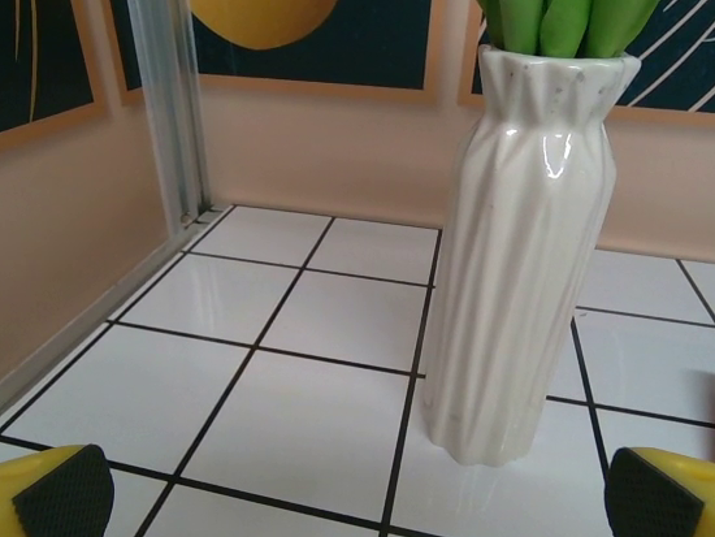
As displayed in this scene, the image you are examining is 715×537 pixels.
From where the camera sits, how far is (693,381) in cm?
30.2

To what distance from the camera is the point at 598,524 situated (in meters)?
0.220

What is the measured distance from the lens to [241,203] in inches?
21.75

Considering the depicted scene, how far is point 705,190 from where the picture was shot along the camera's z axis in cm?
44.0

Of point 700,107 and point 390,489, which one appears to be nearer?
point 390,489

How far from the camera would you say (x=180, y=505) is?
22.2 cm

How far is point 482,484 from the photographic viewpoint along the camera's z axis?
0.237 metres

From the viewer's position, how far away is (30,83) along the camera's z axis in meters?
0.347

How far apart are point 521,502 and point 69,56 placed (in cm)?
41.5

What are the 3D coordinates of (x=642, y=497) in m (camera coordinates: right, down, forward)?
(0.046, 0.037, 0.082)

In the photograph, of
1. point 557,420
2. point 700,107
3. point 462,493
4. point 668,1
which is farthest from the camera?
point 700,107

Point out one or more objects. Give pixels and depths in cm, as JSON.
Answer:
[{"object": "white vase", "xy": [523, 229], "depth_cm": 18.2}]

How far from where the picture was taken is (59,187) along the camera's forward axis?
375 millimetres

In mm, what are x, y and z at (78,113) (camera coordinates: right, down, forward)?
(-214, -119, 392)

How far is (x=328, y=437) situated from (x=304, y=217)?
264 millimetres

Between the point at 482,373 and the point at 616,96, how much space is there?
0.116 meters

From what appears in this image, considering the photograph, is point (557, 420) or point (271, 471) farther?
point (557, 420)

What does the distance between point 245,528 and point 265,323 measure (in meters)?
0.148
